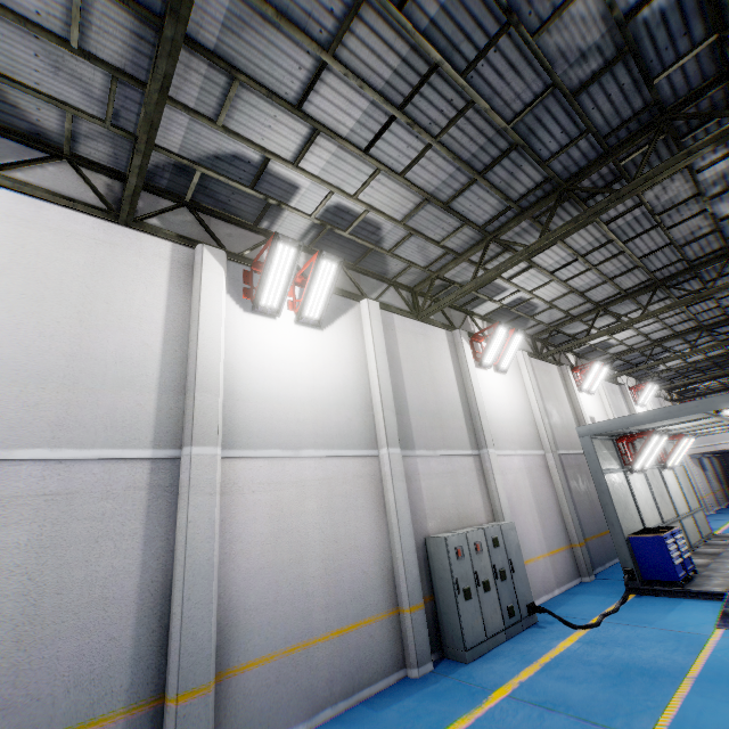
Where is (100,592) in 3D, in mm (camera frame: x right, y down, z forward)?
(-3298, 2856, 4559)

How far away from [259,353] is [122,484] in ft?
10.2

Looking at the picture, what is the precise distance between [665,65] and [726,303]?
14.1 meters

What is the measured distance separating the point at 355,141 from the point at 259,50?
2.04 meters

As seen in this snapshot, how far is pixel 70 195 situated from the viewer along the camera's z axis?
6.06m

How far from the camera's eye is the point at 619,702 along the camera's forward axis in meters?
5.16

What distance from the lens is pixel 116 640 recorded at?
4496 mm

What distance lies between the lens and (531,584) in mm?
9938

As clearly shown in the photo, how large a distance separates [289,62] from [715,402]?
11.8 m

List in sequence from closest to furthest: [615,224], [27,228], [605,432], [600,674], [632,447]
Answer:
[27,228] → [600,674] → [615,224] → [605,432] → [632,447]

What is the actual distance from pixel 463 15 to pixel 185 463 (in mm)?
7600

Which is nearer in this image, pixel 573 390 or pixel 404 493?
pixel 404 493

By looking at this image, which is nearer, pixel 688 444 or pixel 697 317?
pixel 688 444

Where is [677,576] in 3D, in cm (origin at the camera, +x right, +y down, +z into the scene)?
(787, 535, 918)

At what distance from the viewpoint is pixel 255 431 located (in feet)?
21.6

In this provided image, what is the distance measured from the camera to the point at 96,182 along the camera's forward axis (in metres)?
6.41

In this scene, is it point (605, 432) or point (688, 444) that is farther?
point (688, 444)

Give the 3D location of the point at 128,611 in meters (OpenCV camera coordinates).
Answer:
(-3.02, 3.15, 4.66)

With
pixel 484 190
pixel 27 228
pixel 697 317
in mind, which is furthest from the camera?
pixel 697 317

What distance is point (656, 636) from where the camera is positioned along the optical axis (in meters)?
7.09

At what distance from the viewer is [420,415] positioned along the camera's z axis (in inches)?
377

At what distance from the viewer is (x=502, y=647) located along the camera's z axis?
7.44 metres

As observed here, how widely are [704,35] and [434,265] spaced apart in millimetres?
6276
